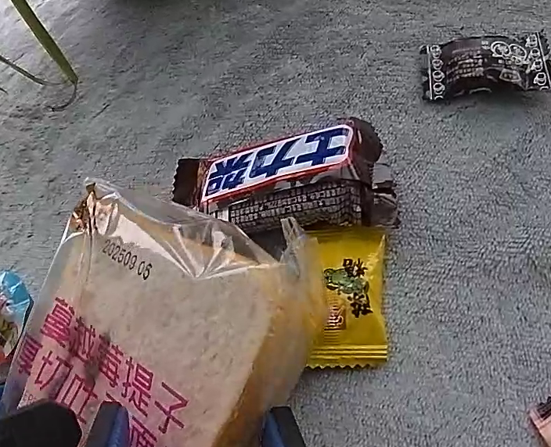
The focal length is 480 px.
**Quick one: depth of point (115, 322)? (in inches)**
4.8 inches.

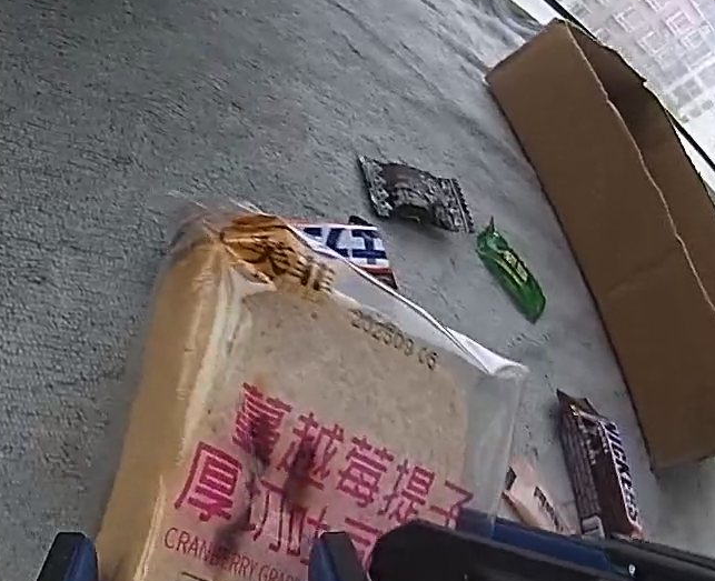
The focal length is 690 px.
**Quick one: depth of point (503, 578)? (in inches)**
4.7 inches.

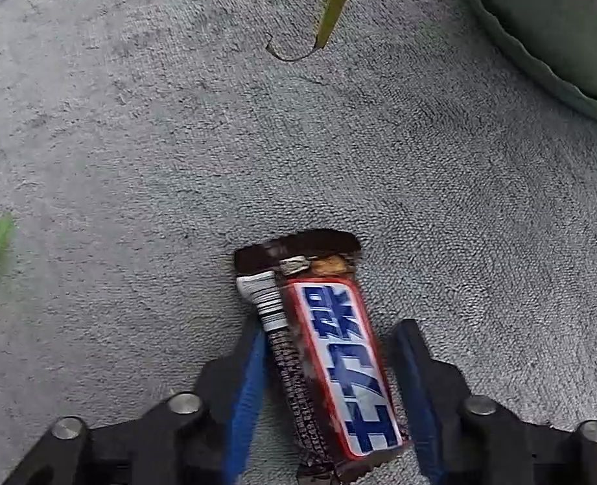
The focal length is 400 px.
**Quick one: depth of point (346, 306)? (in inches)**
4.4 inches.

